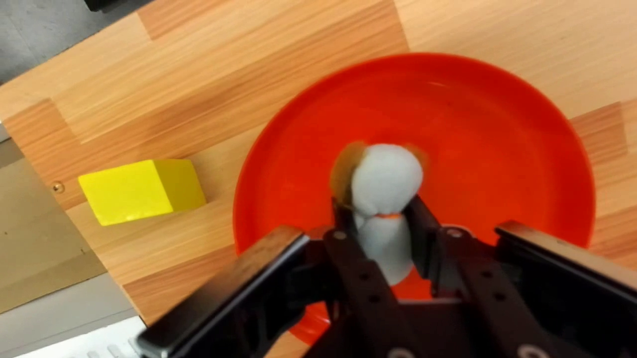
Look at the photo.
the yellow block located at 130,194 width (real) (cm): 2.9
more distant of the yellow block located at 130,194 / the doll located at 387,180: yellow block
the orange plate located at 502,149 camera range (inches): 7.5
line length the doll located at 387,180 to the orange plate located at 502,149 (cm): 7.7
